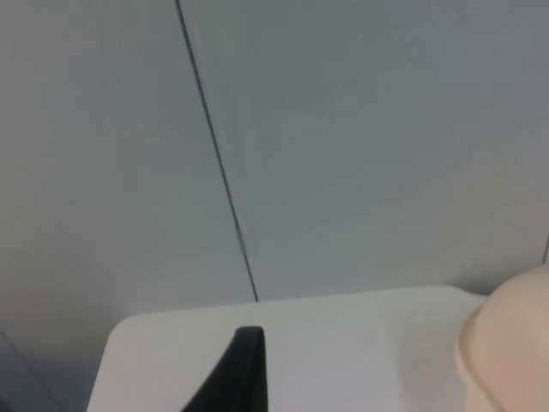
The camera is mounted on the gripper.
I wonder if the spot at [360, 386] is further away from the camera than the box at [506, 342].
Yes.
What is the depth value of the grey partition wall at [343, 129], in m? Leave out the unit.
0.567
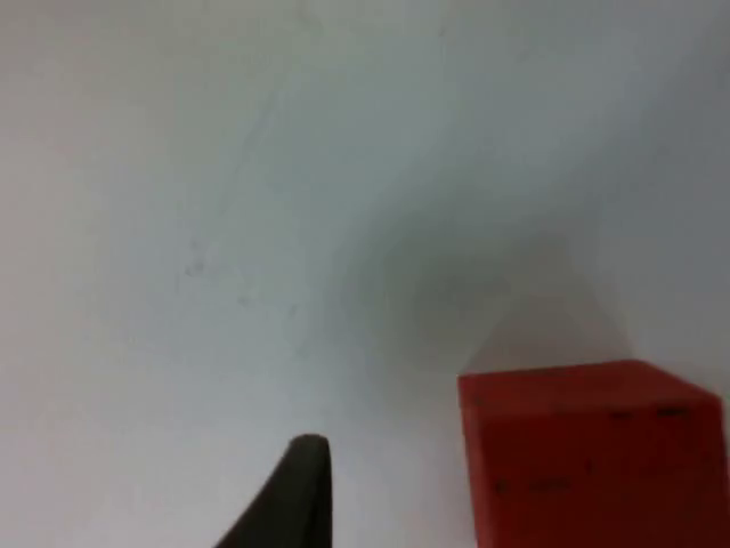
I wonder if the spot at [355, 435] is further away from the camera than the red block at [587, 456].
Yes.
What is the depth value of the spot at [630, 340], in m? Leave out the unit.
0.188
